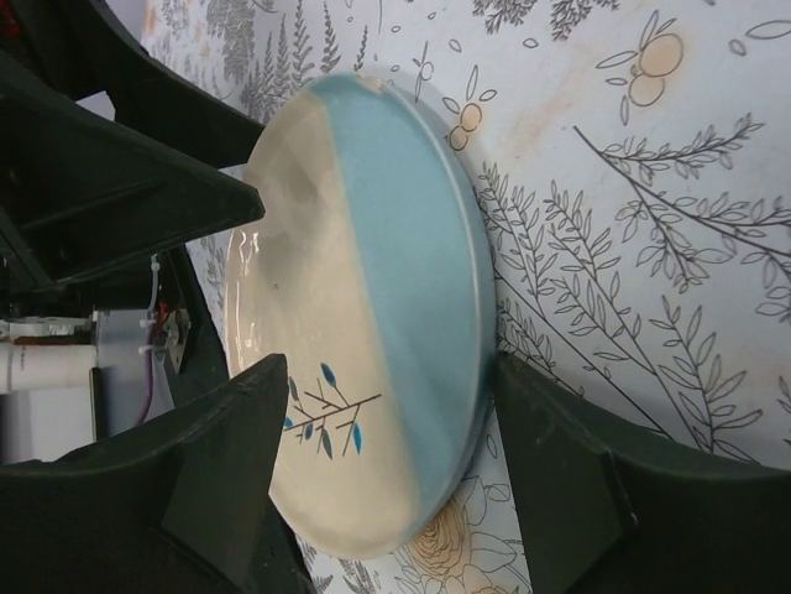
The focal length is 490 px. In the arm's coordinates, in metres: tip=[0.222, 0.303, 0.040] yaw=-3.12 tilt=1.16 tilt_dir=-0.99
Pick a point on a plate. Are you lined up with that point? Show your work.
Plate: pixel (361, 279)
Where the gripper would land if it went straight down: (447, 359)
Gap right in the picture ≈ -0.048 m
Gap up in the picture ≈ 0.029 m
Picture right, in the arm's axes = (cos(yaw), sin(yaw)) = (cos(-3.12), sin(-3.12)) = (-1.000, -0.022)
Picture up, in the arm's axes = (-sin(yaw), cos(yaw)) = (0.022, -1.000)
Move = gap right × picture right + gap up × picture up = -0.048 × (-1.000, -0.022) + 0.029 × (0.022, -1.000) = (0.049, -0.028) m
Goal = tip + move = (0.222, 0.303) + (0.049, -0.028) = (0.271, 0.275) m
Length of the move = √(0.049² + (-0.028)²) = 0.056 m
Lined up (within 0.02 m)? 0.056 ≥ 0.02, so no
